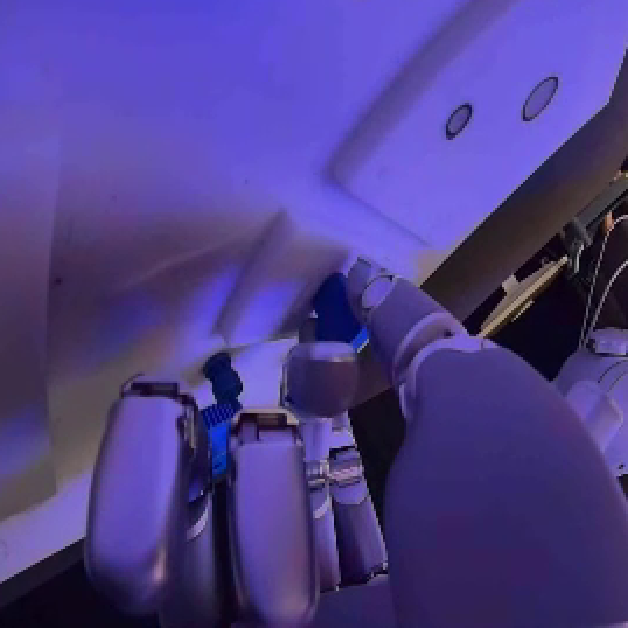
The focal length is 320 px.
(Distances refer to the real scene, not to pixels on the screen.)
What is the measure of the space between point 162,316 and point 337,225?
0.065 meters

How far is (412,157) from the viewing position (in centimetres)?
10.2

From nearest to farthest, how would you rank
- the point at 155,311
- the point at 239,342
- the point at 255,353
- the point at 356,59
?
1. the point at 356,59
2. the point at 155,311
3. the point at 239,342
4. the point at 255,353

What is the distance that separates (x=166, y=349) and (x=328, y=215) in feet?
0.225

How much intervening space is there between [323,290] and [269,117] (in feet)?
0.231

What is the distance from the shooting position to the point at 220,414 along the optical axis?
0.131 m

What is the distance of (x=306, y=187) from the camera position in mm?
100

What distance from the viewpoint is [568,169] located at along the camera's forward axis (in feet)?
0.735

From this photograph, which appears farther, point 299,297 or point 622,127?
point 622,127

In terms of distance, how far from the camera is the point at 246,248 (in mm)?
103

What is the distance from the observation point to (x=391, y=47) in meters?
0.075

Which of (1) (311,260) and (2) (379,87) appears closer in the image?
(2) (379,87)

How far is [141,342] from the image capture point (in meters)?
0.100

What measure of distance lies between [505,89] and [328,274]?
9.0 cm

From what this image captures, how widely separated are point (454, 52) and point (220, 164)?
0.067 meters

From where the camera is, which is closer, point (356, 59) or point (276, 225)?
point (356, 59)

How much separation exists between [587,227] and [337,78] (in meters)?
1.380

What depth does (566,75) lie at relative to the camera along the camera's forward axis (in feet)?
0.321

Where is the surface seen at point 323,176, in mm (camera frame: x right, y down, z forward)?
(2, -35, 100)

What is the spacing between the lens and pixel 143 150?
0.063 metres

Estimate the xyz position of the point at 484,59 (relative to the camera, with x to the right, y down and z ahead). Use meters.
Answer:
(0.046, -0.066, 0.078)

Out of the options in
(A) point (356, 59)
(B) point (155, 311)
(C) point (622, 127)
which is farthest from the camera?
(C) point (622, 127)

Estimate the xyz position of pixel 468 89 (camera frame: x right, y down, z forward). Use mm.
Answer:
(45, -60, 87)
